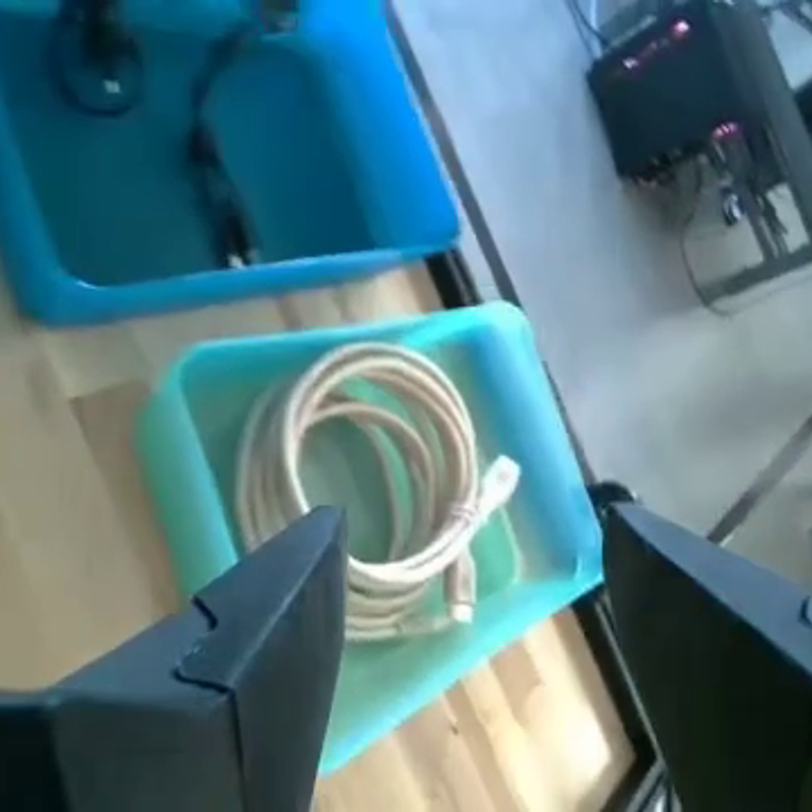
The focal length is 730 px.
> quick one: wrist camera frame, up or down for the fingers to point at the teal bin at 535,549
Down.
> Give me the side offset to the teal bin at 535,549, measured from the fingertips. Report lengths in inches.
2.7 inches to the right.
